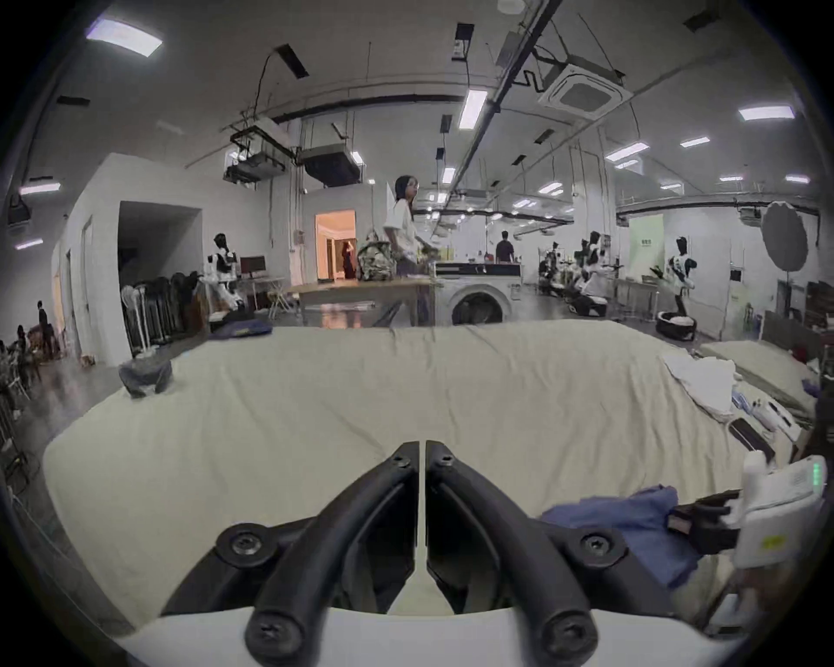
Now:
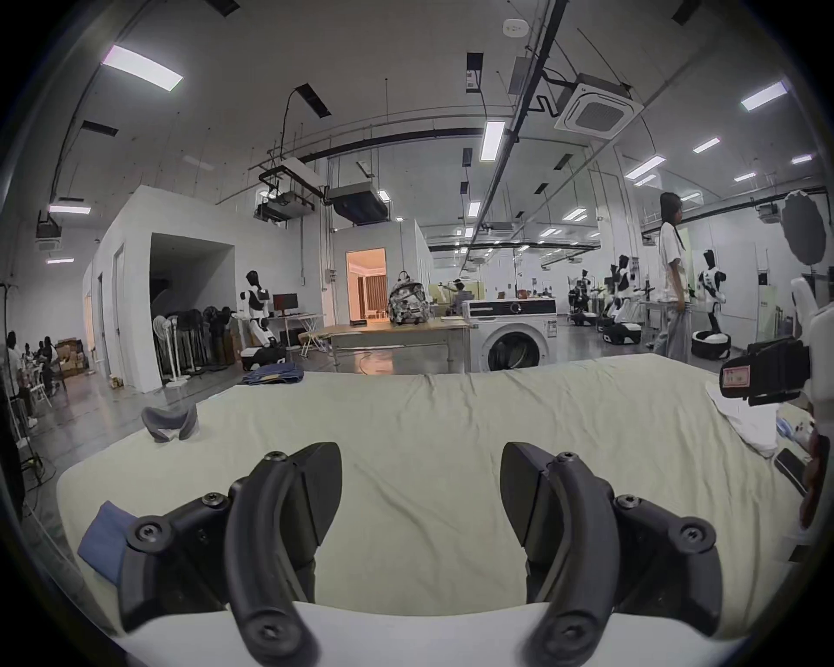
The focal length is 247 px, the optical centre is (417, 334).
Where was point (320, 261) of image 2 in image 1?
[288, 222]
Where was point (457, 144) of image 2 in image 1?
[436, 110]
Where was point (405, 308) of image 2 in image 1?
[373, 265]
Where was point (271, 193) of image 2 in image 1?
[242, 154]
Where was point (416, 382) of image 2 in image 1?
[381, 333]
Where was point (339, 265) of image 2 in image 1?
[307, 227]
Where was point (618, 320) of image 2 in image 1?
[585, 293]
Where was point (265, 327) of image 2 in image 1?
[232, 290]
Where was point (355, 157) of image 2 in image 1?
[331, 118]
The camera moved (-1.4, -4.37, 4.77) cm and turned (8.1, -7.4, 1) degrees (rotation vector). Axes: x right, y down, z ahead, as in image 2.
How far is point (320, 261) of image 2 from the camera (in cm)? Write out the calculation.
Match in image 1: (288, 222)
Lens distortion: too large to triangulate
Estimated depth ≈ 579.5 cm
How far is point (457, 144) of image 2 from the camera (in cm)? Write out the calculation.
Match in image 1: (436, 110)
Lens distortion: too large to triangulate
Estimated depth ≈ 548.5 cm
